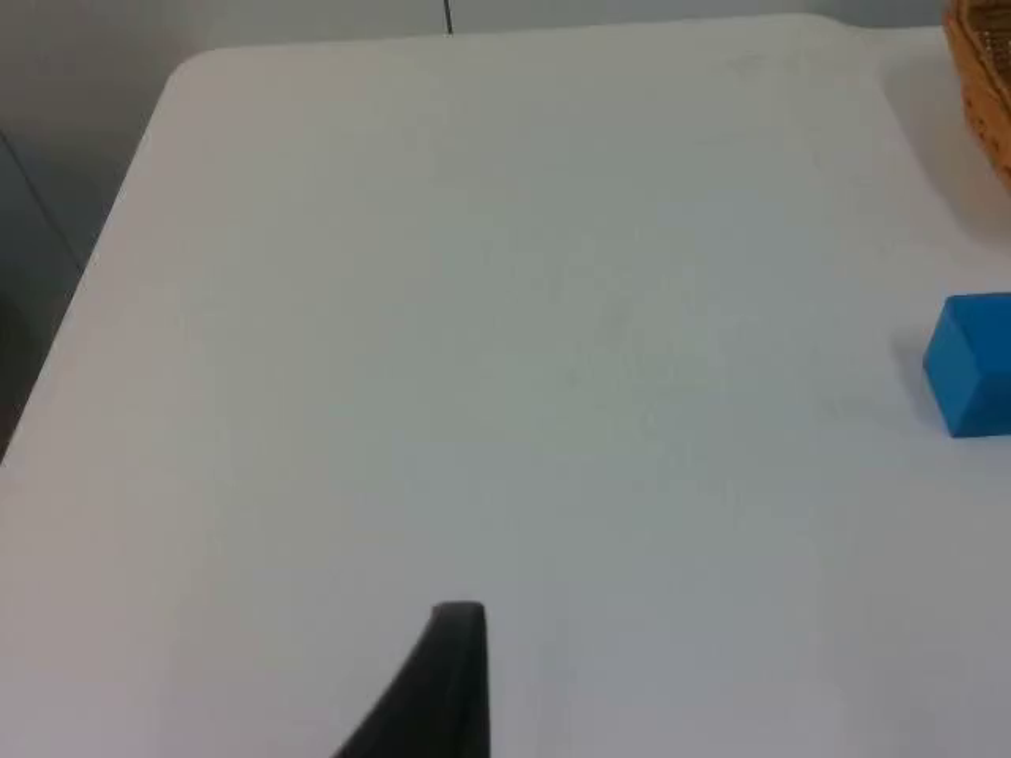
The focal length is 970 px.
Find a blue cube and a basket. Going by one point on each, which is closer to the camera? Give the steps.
Blue cube: at (967, 362), depth ≈ 44.8 cm
Basket: at (977, 24), depth ≈ 61.2 cm
Comparison: 44.8 < 61.2
Closer: blue cube
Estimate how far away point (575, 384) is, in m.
0.50
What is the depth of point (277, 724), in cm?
39.2
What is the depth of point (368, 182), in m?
0.63
